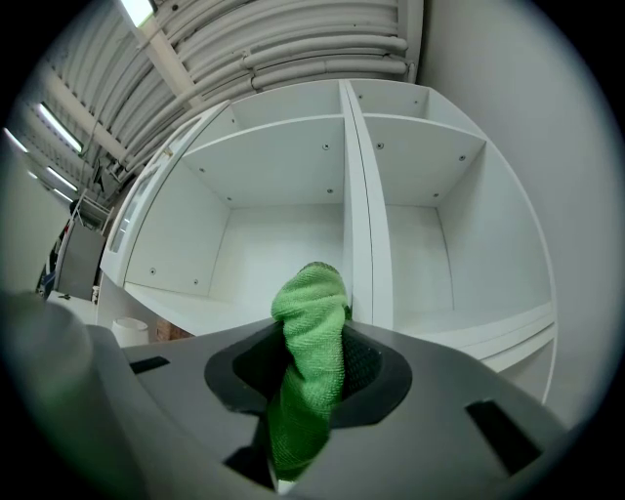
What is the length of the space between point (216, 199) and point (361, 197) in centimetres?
46.4

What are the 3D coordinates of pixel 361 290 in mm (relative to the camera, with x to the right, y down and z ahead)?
(37, 31, 103)

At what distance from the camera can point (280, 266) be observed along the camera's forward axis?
0.38 metres

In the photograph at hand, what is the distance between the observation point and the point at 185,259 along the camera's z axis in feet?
1.02

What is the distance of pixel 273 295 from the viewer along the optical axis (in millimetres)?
357

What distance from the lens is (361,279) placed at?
0.349 ft

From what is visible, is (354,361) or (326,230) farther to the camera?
(326,230)

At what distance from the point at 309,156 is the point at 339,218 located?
0.18m

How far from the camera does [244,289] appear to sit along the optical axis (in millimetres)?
374

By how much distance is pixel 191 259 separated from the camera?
0.33 metres

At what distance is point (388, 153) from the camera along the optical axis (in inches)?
9.51

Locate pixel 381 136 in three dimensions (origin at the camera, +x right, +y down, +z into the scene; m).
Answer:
(0.123, -0.199, 0.211)

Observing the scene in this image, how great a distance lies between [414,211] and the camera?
374 mm

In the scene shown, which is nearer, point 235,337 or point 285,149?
point 235,337

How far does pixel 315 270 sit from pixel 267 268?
12.38 inches

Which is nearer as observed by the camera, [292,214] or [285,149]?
[285,149]

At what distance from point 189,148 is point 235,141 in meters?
0.18

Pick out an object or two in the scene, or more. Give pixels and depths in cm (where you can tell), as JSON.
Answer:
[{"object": "white shelf", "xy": [229, 312]}, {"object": "green cloth", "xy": [311, 352], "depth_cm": 8.2}]
